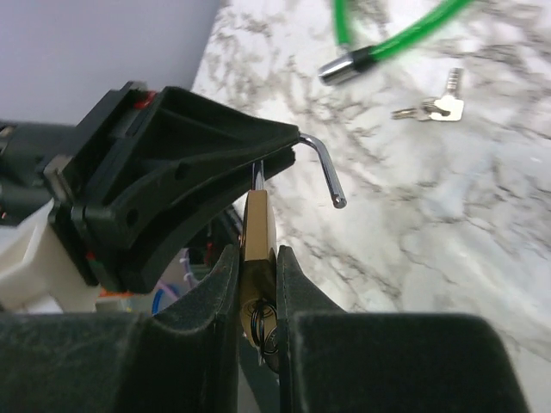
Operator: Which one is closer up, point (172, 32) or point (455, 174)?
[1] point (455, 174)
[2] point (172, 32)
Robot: 1
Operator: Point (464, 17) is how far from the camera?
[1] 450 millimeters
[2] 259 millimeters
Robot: 2
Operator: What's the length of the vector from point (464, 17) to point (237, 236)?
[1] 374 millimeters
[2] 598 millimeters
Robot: 1
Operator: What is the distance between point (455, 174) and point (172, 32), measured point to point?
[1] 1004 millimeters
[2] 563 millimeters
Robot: 2
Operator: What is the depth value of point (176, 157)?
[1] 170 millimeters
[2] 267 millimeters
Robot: 1
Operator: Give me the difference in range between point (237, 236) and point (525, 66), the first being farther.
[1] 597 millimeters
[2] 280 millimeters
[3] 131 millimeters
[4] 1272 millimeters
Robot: 2
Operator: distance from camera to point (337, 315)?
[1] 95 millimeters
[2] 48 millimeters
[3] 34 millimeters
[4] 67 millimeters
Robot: 3
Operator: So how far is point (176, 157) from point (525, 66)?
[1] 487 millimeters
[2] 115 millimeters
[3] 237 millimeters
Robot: 3
